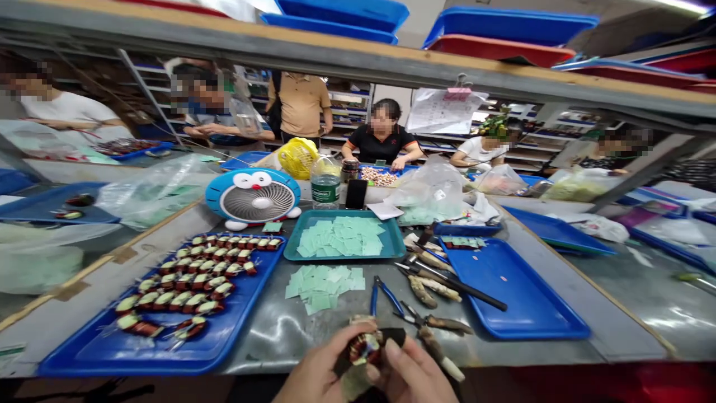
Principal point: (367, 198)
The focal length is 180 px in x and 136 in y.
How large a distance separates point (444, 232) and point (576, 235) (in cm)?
64.6

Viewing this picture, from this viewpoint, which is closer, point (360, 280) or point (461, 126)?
point (461, 126)

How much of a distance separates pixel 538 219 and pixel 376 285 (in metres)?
0.890

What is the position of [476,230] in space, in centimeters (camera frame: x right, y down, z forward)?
(40.5, 15.6, 65.7)

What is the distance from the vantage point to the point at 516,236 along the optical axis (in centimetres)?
60.9

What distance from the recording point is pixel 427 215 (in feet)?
2.049

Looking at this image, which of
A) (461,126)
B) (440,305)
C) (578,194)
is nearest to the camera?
(461,126)

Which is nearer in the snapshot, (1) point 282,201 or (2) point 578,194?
(1) point 282,201

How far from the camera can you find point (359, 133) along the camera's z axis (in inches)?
50.02

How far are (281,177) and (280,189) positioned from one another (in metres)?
0.046

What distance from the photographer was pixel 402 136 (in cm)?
125.7

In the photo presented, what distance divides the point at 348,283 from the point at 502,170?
2.861 ft

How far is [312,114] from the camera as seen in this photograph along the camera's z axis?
1.516 metres

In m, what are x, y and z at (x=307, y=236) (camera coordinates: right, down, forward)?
(-0.190, 0.155, 0.557)

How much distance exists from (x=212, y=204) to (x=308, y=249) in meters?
0.299

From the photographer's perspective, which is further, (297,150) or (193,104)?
(193,104)

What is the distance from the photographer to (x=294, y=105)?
55.17 inches

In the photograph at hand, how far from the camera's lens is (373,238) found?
57.6 centimetres

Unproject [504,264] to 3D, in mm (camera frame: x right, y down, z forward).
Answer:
(439, 278, 565)

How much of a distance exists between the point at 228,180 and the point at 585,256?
49.78 inches

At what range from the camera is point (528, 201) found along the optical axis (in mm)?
818

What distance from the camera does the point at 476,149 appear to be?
1.422 meters

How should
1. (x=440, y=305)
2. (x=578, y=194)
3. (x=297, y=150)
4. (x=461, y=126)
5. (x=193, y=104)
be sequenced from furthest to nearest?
1. (x=193, y=104)
2. (x=578, y=194)
3. (x=297, y=150)
4. (x=440, y=305)
5. (x=461, y=126)
